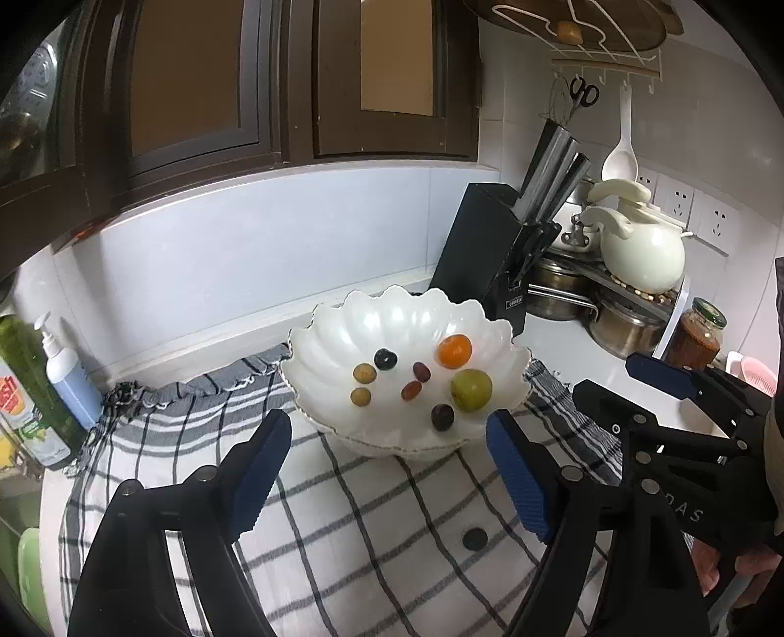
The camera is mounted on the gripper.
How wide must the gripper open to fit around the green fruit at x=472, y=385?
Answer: Roughly 5 cm.
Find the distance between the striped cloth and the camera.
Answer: Roughly 22 cm.
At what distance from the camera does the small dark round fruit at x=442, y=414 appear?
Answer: Roughly 31 cm.
